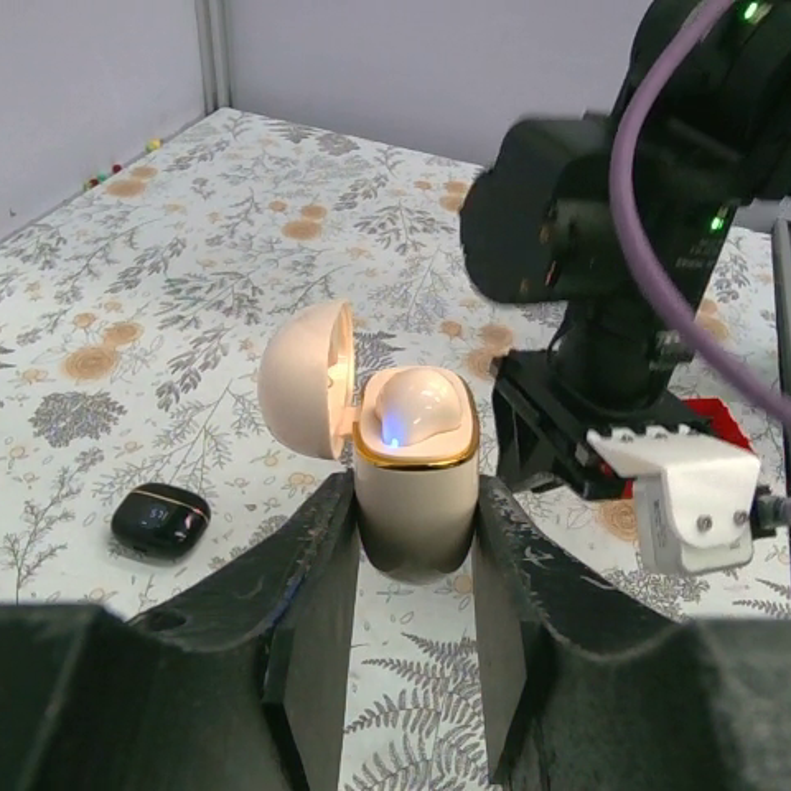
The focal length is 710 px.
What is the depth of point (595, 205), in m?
0.27
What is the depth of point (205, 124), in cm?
88.7
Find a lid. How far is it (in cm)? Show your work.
Pixel: (305, 379)
Opposite edges: (306, 308), (306, 454)
Span in the image = 454 − 308 = 146 px
True span ≈ 2.6 cm
Distance = focal length × true span ÷ span in the image = 710 × 2.6 ÷ 146 = 12.6 cm
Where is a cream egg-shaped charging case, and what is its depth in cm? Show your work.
Pixel: (407, 424)
Opposite edges: (296, 316), (470, 540)
Span in the image = √((470 − 296)² + (540 − 316)²) = 284 px
True span ≈ 5.0 cm
Distance = focal length × true span ÷ span in the image = 710 × 5.0 ÷ 284 = 12.5 cm
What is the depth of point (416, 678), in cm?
38.1
